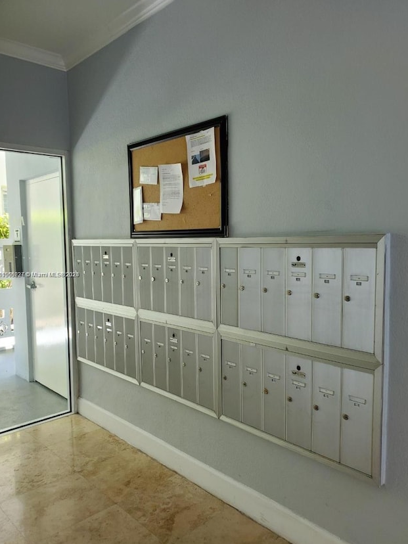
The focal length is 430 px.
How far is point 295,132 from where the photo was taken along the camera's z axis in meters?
1.79

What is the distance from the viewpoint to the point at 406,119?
57.6 inches

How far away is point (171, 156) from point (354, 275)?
1.26 meters

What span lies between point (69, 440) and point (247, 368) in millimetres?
1603

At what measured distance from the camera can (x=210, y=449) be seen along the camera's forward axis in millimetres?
2281

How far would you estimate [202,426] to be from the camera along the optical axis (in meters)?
2.32

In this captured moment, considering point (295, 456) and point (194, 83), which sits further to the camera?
point (194, 83)

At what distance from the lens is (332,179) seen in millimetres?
1681

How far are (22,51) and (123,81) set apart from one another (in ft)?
2.76

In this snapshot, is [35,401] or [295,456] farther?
[35,401]

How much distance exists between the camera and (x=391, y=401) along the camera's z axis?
1.55 metres

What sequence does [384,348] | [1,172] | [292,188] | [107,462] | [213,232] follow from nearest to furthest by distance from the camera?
[384,348], [292,188], [213,232], [107,462], [1,172]

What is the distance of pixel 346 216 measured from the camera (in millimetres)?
1645

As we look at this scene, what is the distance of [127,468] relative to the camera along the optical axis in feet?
8.35

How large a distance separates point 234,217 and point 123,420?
168 cm

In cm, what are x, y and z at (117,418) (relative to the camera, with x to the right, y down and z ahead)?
(-60, 101, 297)

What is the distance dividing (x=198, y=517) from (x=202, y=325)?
0.92 meters

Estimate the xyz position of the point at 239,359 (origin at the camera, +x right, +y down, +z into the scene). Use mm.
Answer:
(168, 415, 2032)

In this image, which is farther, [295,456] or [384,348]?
[295,456]

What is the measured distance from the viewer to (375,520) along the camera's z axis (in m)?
1.62

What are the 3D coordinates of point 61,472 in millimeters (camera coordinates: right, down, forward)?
(-837, 1179, 2515)

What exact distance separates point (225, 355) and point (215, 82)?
1.34m

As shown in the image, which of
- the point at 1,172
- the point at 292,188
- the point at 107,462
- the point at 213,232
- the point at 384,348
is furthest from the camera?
the point at 1,172
